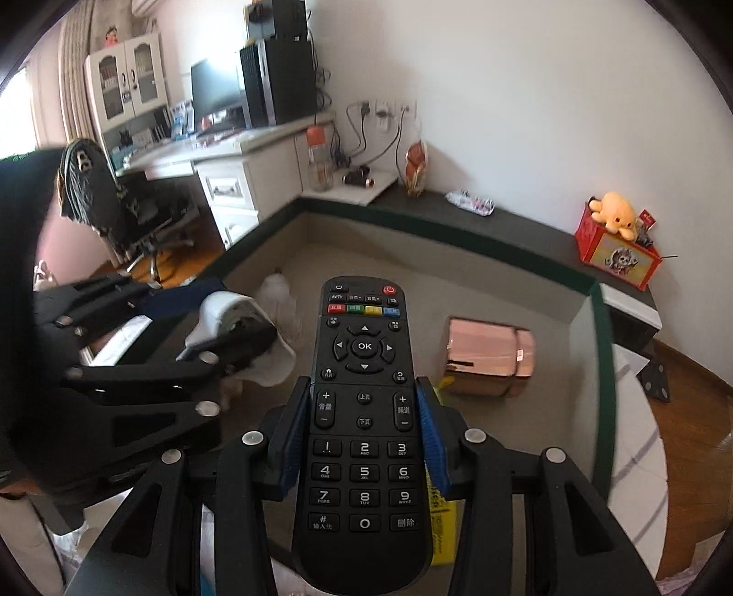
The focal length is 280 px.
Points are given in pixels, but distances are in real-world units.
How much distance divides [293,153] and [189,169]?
0.428 meters

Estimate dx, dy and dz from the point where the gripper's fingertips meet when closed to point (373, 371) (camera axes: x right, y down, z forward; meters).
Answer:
(0.004, -0.013, -0.015)

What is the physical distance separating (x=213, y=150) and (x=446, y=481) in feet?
3.501

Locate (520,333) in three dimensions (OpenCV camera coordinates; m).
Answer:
(0.091, 0.011, 0.143)

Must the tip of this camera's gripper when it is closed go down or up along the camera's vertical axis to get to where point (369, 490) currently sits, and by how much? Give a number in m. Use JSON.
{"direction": "down", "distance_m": 0.022}

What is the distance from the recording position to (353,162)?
1147 millimetres

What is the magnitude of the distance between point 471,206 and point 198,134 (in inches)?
61.73

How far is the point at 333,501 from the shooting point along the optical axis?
0.077m

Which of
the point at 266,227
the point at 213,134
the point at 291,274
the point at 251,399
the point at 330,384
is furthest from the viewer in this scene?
the point at 213,134

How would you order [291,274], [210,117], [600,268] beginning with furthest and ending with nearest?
[210,117] → [600,268] → [291,274]

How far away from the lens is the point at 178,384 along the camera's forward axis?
8.7cm

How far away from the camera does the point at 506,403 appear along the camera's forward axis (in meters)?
0.161

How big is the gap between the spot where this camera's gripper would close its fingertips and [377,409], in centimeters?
2.6

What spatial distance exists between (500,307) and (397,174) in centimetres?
106.8

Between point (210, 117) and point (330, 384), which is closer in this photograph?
point (330, 384)

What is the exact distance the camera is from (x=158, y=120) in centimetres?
134.9

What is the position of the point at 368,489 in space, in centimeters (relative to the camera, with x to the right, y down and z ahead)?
(0.2, 5.9, 8.2)

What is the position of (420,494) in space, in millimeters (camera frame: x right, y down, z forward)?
(20, 62, 81)

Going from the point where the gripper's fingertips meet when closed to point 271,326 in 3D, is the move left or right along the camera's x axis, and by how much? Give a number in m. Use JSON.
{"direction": "left", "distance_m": 0.047}

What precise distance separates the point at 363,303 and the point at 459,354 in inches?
2.26

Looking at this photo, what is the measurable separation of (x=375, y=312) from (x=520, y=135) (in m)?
1.058

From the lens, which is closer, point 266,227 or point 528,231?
point 266,227

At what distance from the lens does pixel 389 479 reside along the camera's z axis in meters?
0.085

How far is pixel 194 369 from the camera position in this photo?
0.095 meters

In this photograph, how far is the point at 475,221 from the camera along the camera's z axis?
0.906m

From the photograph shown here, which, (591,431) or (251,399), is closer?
(591,431)

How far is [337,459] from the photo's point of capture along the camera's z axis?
89 millimetres
